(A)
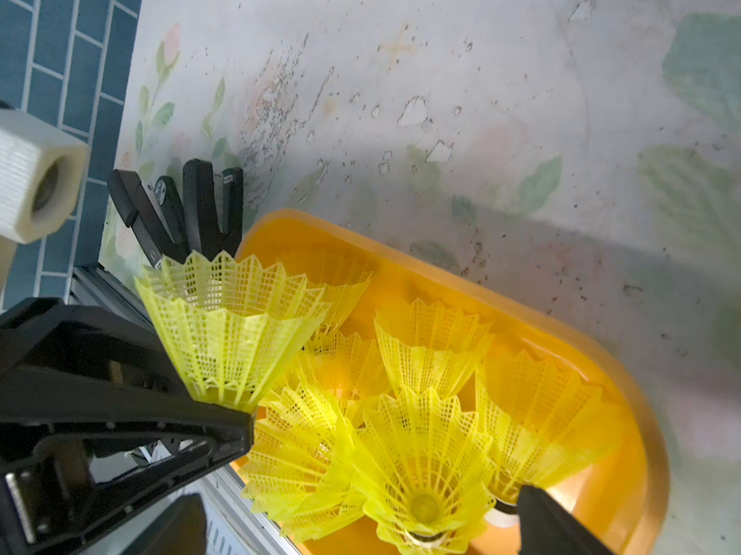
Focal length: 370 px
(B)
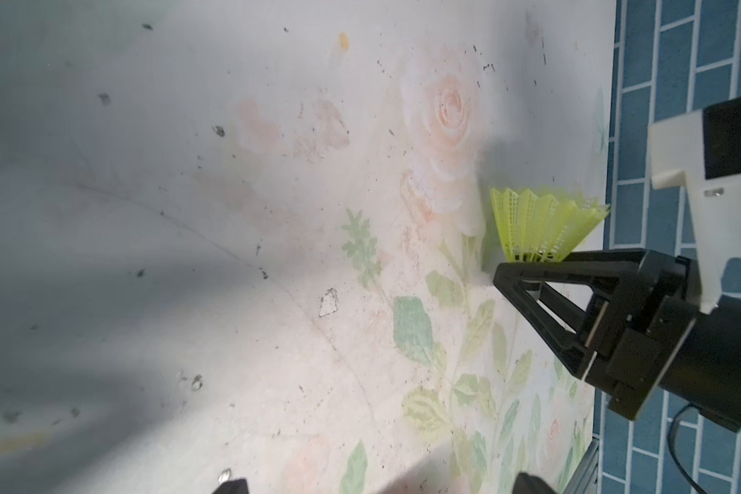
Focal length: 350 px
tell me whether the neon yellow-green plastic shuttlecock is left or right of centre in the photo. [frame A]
Left.
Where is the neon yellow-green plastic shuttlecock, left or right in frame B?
Right.
